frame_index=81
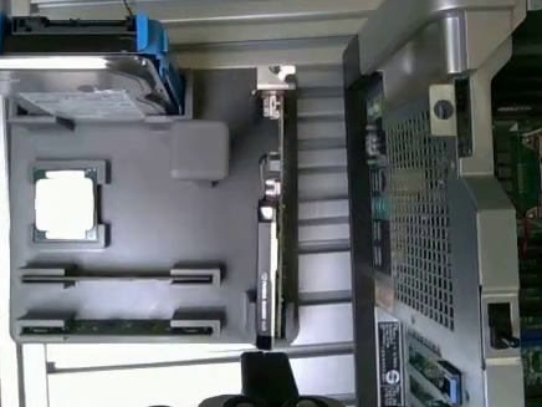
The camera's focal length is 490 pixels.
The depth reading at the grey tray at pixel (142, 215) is 36 centimeters.
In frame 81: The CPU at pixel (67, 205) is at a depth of 35 centimeters.
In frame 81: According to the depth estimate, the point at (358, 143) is 37 centimeters from the camera.
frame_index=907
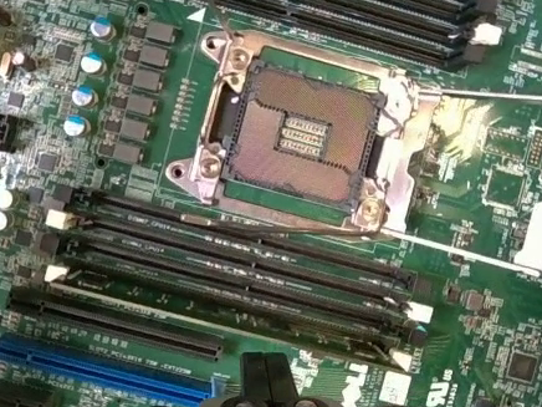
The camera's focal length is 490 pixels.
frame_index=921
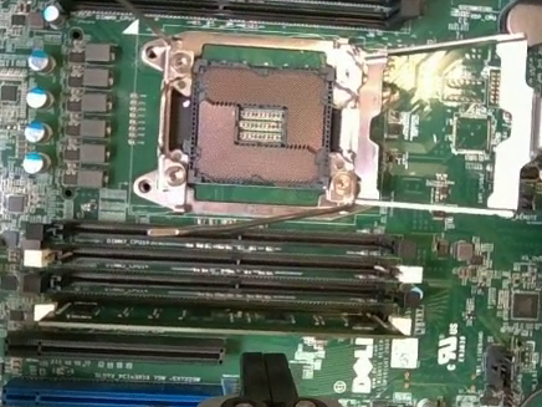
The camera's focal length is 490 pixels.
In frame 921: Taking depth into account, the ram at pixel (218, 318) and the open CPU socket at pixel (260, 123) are 8 centimeters apart.
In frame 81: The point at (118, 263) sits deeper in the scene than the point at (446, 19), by 14 centimeters.
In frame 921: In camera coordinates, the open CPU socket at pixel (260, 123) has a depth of 21 centimeters.
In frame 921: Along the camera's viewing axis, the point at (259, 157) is 21 centimeters out.
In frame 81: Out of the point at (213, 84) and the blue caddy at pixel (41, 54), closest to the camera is the blue caddy at pixel (41, 54).
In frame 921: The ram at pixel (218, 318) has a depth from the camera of 20 centimeters.
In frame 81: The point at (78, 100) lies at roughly 28 centimeters from the camera.
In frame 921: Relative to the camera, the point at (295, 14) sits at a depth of 21 centimeters.
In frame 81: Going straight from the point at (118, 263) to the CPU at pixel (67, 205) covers 6 centimeters.
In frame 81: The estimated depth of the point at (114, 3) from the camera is 37 centimeters.
